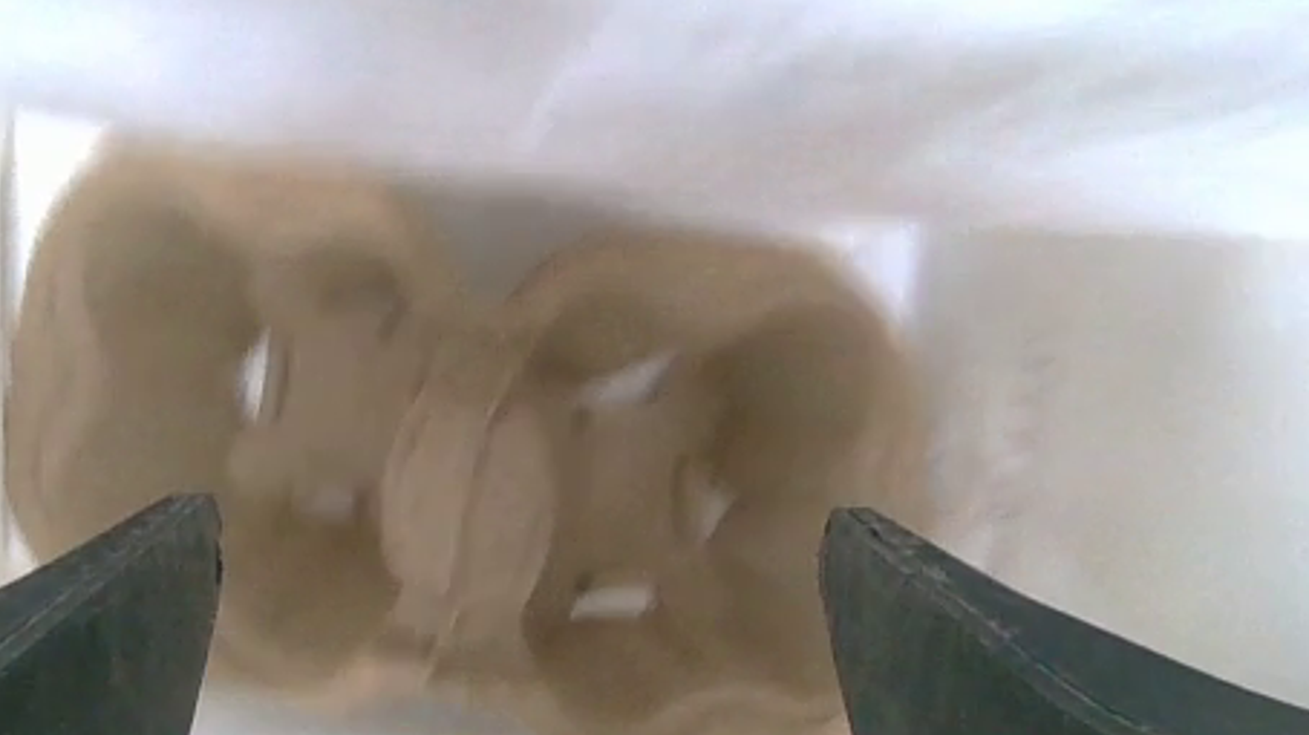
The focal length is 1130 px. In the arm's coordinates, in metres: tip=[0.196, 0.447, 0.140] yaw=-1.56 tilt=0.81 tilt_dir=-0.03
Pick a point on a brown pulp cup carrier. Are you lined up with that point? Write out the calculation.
Brown pulp cup carrier: pixel (604, 416)
Where the gripper would land if it went straight down: (500, 443)
Offset right in the image ≈ 0.024 m
Offset up in the image ≈ 0.008 m
Image right, in the arm's axes = (cos(yaw), sin(yaw)) = (cos(-1.56), sin(-1.56)) = (0.011, -1.000)
Image up, in the arm's axes = (-sin(yaw), cos(yaw)) = (1.000, 0.011)
Move = offset right × image right + offset up × image up = 0.024 × (0.011, -1.000) + 0.008 × (1.000, 0.011) = (0.008, -0.024) m
Target = tip + move = (0.196, 0.447) + (0.008, -0.024) = (0.204, 0.423) m
Distance to move = √(0.008² + (-0.024)²) = 0.025 m
Lined up (within 0.02 m)? 0.025 ≥ 0.02, so no
